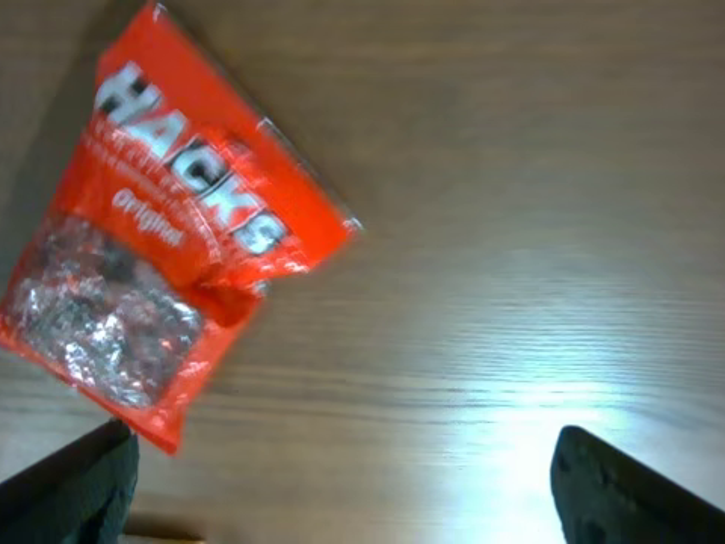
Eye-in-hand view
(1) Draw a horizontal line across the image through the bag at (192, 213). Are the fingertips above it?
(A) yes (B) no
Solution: B
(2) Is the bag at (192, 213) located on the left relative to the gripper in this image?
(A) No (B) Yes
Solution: B
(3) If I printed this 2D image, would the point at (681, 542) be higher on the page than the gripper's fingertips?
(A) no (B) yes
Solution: A
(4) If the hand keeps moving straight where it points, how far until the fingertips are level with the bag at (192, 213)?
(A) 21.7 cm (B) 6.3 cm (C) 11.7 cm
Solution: C
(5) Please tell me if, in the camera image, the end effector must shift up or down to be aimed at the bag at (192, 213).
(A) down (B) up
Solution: B
